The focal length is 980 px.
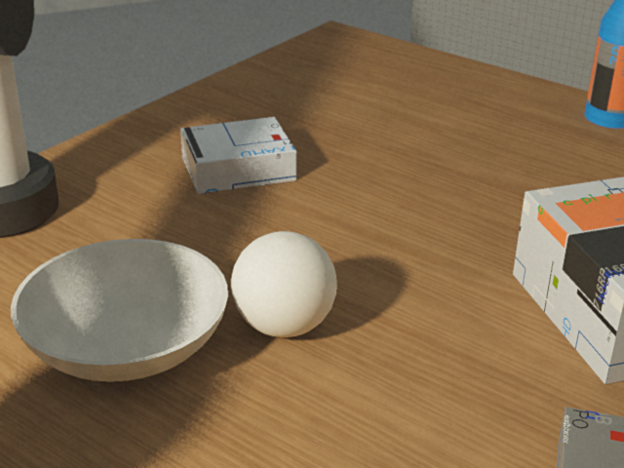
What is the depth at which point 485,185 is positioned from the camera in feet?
2.617

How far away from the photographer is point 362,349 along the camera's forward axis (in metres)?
0.617

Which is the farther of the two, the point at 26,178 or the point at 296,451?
the point at 26,178

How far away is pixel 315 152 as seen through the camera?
0.843 m

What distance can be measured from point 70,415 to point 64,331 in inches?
2.87

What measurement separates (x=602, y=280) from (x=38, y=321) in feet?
1.129

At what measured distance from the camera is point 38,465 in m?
0.529

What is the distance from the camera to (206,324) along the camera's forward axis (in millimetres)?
611

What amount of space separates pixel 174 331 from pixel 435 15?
0.772m

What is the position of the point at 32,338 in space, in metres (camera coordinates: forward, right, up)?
(0.588, -0.168, -0.063)

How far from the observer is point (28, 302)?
607mm

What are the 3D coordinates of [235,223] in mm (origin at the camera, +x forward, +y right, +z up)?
(743, -58, 8)

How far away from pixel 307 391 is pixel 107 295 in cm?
15.7

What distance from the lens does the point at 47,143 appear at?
2574 mm

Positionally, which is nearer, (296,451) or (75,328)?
(296,451)

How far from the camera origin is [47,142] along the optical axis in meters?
2.579

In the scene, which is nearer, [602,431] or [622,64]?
[602,431]

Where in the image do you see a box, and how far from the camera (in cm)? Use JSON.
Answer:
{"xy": [238, 155], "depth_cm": 77.6}
